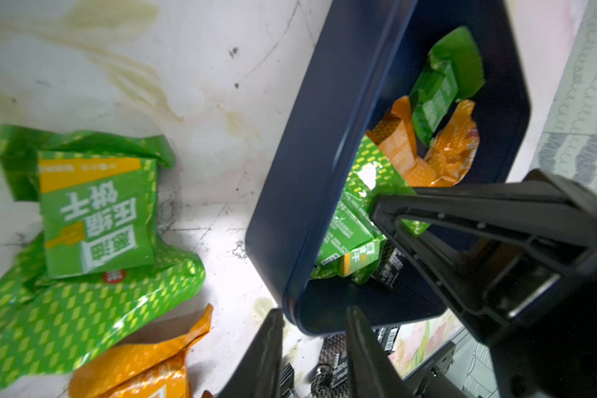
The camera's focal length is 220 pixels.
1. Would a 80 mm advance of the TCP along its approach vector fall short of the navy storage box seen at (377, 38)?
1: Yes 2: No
2
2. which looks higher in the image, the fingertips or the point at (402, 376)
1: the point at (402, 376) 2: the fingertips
2
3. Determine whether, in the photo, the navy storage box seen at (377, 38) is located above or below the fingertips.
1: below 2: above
2
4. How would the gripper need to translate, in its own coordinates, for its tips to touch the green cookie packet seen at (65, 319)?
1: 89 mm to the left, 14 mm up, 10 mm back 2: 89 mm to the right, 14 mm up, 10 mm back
1
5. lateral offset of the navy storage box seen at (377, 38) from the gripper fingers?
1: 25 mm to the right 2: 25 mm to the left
1
